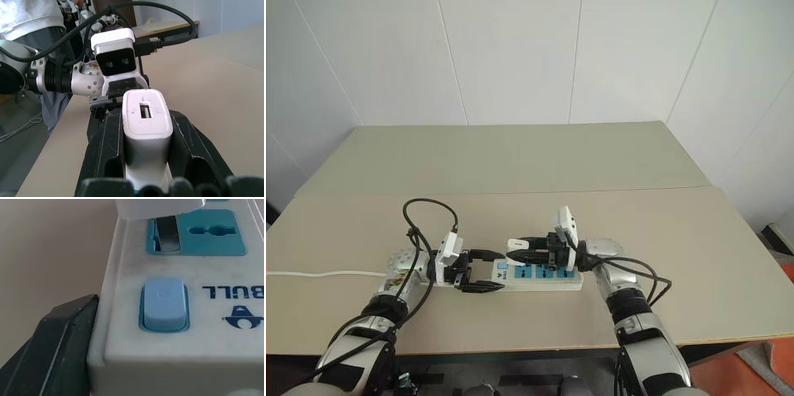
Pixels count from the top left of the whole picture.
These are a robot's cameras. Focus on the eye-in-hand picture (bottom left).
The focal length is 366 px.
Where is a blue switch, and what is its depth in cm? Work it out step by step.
Pixel: (162, 306)
Edge pixels: (141, 304), (187, 304)
Size in the image = 187 − 141 = 46 px
True size ≈ 1.2 cm
Depth = focal length × true size / size in the image = 366 × 1.2 / 46 = 9.5 cm
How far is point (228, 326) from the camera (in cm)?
9.2
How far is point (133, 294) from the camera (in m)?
0.102
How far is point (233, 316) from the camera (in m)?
0.095
